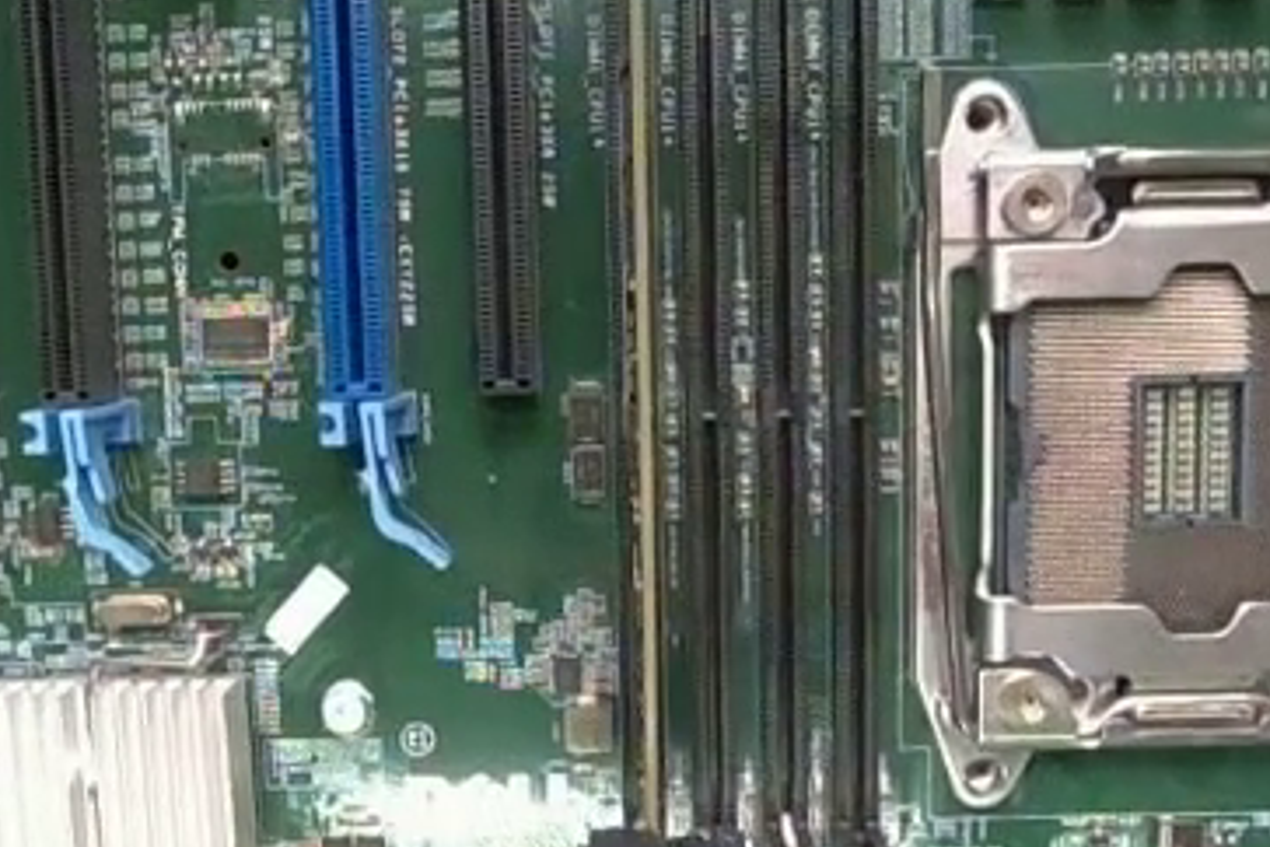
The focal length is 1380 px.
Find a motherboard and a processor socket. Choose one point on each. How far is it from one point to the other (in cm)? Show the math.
Motherboard: pixel (690, 225), depth ≈ 19.5 cm
Processor socket: pixel (1187, 383), depth ≈ 19.4 cm
Offset across the image ≈ 7.4 cm
Depth offset = 19.5 - 19.4 = 0.1 cm
Straight-line distance = sqrt(offset across the image^2 + depth offset^2) = sqrt(7.4^2 + 0.1^2) = 7.4 cm
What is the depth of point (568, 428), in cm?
20.0
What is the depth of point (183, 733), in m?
0.202
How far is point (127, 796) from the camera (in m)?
0.201
